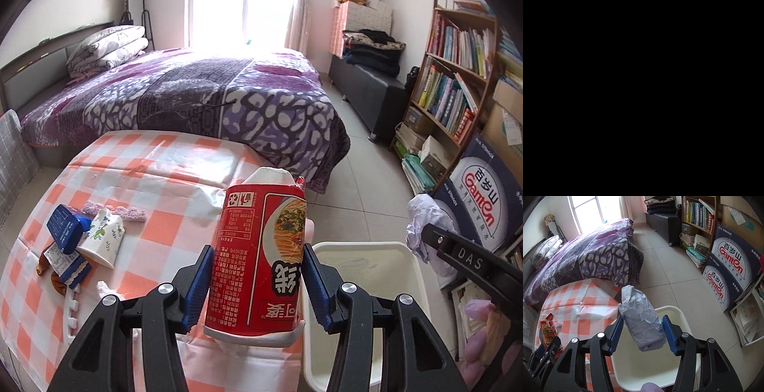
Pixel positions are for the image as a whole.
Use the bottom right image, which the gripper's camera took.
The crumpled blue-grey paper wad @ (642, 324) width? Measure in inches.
1.6 in or so.
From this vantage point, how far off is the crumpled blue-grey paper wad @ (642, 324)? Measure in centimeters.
Around 10.1 cm.
